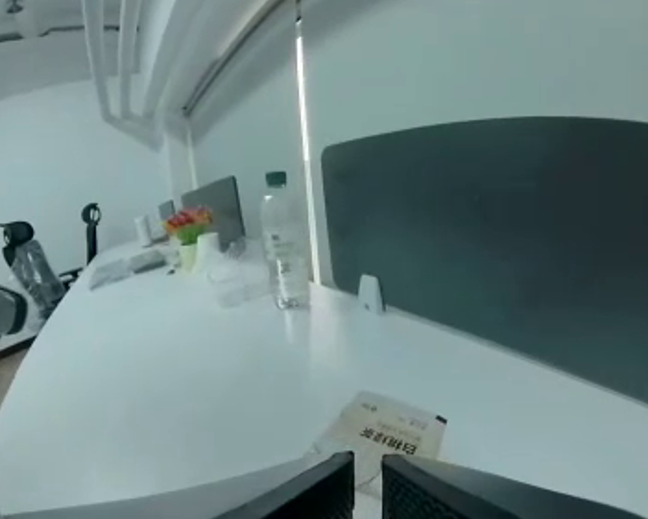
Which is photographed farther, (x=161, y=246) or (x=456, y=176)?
(x=161, y=246)

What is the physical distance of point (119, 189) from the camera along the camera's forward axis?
268.1cm

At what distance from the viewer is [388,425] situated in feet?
0.64

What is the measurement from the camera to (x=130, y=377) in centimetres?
31.0

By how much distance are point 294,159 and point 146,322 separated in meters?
0.80

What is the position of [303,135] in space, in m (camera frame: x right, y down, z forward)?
(-0.078, -0.447, 1.008)

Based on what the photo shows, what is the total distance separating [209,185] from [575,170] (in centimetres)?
96.4

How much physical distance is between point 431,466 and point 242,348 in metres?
0.32

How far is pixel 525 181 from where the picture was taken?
22.0 centimetres

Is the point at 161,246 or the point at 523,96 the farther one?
the point at 161,246

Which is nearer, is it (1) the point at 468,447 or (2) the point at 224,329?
(1) the point at 468,447

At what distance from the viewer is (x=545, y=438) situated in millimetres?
148

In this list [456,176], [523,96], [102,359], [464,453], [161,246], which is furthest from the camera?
[161,246]

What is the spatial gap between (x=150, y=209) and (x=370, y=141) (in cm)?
320.6

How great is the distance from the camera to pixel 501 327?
260mm

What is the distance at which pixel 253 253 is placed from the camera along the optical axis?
54.1cm

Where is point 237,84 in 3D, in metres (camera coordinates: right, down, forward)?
(-0.461, -0.923, 1.396)

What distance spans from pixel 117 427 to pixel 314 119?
3.189 feet

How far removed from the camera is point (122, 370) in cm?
32.9

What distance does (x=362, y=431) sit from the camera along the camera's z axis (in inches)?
7.56

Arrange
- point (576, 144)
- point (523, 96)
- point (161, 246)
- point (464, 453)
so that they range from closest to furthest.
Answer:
1. point (464, 453)
2. point (576, 144)
3. point (523, 96)
4. point (161, 246)

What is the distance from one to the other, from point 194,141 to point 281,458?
2.57 m

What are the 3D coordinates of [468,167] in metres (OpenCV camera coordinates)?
(0.142, -0.099, 0.263)
